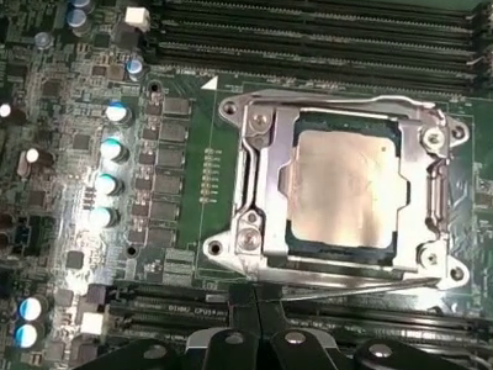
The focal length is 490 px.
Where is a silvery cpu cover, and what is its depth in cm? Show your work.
Position in the image: (258, 174)
Edges: (335, 291), (343, 98)
Apparent size = √((343 − 335)² + (291 − 98)²) = 193 px
Physical size ≈ 7.6 cm
Depth = focal length × physical size / apparent size = 490 × 7.6 / 193 = 19.3 cm
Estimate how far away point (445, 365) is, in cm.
10.0
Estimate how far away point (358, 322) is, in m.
0.182
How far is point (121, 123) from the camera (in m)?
0.198
